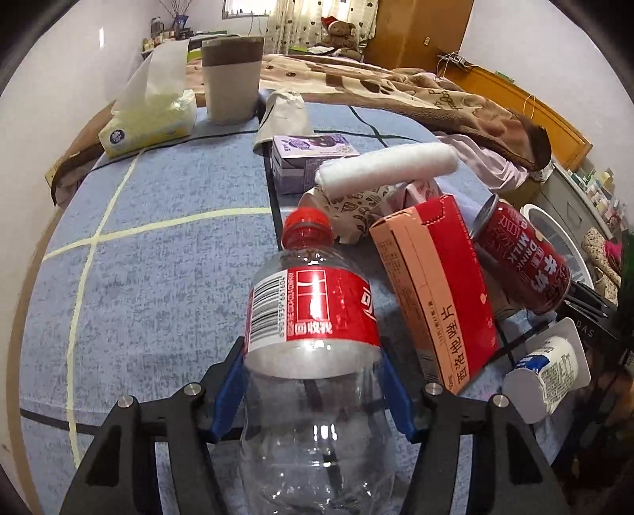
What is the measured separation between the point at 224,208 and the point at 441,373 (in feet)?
0.625

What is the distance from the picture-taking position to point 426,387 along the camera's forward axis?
0.075 meters

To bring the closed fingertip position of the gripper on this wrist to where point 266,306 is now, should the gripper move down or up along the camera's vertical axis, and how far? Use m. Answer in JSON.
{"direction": "up", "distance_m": 0.023}

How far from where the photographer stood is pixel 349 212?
159mm

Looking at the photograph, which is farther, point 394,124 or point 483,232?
point 394,124

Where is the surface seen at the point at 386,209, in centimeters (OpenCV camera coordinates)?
(4.8, -4.6, 15.4)

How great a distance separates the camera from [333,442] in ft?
0.221

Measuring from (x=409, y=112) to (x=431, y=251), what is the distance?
562 millimetres

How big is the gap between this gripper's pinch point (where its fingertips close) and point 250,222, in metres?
0.101

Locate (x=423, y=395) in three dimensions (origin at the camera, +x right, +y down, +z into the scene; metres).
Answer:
(0.038, 0.041, 0.072)

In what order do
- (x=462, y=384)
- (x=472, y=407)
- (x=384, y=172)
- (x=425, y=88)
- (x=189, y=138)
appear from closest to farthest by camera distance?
(x=472, y=407), (x=462, y=384), (x=384, y=172), (x=189, y=138), (x=425, y=88)

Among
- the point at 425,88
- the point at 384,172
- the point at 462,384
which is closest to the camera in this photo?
the point at 462,384

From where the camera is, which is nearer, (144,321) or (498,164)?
(144,321)

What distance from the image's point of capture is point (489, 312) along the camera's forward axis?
4.88 inches

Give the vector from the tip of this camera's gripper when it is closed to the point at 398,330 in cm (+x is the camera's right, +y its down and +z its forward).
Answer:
(5.3, -0.2, 1.5)

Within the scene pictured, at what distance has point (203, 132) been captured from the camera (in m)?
0.254

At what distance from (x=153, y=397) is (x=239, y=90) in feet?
1.123

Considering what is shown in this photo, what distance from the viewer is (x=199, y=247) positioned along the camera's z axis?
0.158m

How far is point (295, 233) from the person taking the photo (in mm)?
130

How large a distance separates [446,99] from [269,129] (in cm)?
100.2

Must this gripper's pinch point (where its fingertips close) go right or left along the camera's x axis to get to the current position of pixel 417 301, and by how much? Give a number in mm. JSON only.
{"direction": "right", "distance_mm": 49}

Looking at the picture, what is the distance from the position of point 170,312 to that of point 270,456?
10.6cm

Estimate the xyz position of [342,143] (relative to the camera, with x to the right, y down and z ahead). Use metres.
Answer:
(0.026, -0.122, 0.196)

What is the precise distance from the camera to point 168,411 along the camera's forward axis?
61 mm

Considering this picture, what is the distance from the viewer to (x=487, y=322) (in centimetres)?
12.3

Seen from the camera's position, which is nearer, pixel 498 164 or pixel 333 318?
pixel 333 318

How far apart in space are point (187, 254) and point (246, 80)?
0.835 feet
